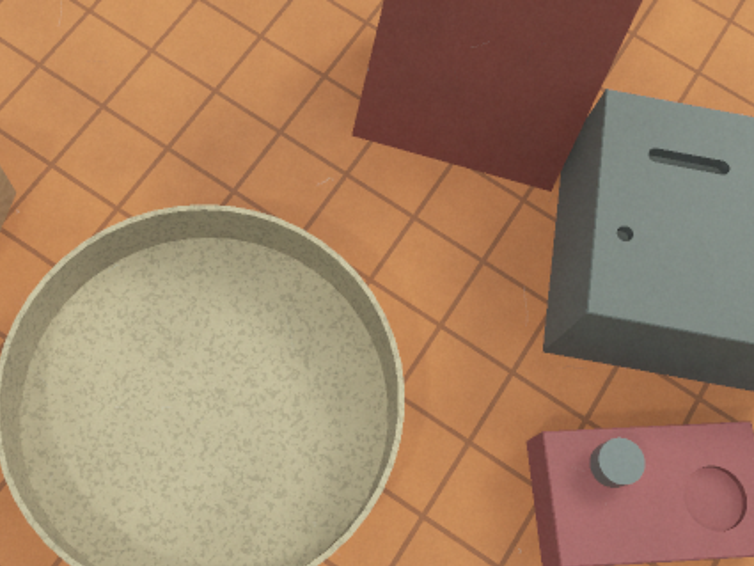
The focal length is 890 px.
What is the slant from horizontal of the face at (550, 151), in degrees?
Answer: 67°.
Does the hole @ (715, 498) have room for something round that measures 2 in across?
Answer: No.
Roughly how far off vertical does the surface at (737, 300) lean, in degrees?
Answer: 90°.
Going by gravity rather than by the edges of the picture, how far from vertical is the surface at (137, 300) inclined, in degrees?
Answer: 90°.
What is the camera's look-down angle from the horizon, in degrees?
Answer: 69°.
